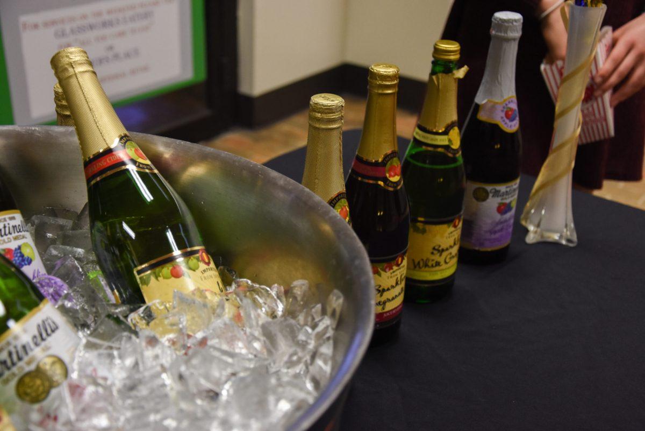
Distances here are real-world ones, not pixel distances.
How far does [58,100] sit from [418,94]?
2.53 meters

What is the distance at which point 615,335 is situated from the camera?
27.9 inches

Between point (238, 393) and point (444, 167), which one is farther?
point (444, 167)

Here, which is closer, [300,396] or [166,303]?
[300,396]

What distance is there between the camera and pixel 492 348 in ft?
2.23

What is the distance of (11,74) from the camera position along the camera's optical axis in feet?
6.33

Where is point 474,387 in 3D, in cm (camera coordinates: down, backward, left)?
(17, -62, -15)

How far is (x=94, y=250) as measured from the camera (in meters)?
0.66

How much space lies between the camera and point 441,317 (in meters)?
0.73

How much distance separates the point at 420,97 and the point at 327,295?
8.90ft

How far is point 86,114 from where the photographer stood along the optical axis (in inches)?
24.1

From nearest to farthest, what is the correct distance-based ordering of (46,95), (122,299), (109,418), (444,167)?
(109,418) < (122,299) < (444,167) < (46,95)

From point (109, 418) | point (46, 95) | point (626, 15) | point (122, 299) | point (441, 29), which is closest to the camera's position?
point (109, 418)

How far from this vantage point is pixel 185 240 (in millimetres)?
640

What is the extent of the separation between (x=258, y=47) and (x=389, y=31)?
72cm

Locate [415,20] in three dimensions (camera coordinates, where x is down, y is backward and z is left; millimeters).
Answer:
(-917, -2914, -438)

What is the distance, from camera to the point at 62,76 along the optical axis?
0.60 meters

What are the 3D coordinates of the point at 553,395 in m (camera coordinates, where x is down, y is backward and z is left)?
(0.18, -0.62, -0.23)

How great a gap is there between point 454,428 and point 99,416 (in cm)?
33

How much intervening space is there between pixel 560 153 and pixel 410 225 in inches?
11.1

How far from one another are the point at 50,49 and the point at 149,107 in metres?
0.58

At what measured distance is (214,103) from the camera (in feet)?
8.95
